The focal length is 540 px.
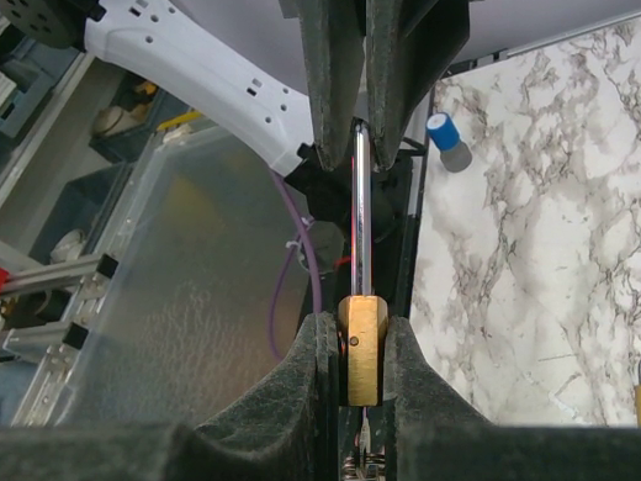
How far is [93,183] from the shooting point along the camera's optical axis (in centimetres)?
266.4

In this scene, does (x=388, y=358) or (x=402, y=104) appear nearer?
(x=388, y=358)

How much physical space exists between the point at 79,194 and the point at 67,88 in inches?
22.41

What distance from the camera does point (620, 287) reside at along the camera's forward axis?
0.406m

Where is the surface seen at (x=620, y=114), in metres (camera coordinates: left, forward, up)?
(-0.297, 0.501, 0.126)

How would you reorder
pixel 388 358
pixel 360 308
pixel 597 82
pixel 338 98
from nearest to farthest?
pixel 388 358, pixel 360 308, pixel 338 98, pixel 597 82

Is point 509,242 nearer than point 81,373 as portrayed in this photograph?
Yes

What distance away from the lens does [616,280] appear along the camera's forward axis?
1.350ft

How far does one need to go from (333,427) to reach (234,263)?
0.605 meters

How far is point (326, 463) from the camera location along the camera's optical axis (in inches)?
3.82

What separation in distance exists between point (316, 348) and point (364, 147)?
0.065 meters

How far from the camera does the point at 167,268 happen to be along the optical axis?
0.781 meters

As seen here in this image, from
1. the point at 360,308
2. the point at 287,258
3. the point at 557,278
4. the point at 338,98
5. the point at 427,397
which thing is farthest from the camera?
the point at 287,258

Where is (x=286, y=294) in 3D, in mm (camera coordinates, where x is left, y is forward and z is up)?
(37, 616, -61)

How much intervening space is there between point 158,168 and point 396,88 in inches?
34.44

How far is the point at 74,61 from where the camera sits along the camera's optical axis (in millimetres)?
2319

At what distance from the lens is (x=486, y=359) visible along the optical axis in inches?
17.26

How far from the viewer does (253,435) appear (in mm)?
72

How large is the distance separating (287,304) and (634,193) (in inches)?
14.56

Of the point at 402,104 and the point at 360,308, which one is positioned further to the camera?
the point at 402,104

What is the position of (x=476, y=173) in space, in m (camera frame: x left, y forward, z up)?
(-0.168, 0.562, 0.072)

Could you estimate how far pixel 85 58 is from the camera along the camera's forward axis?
92.81 inches

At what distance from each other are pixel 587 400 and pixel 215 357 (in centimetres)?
40.6
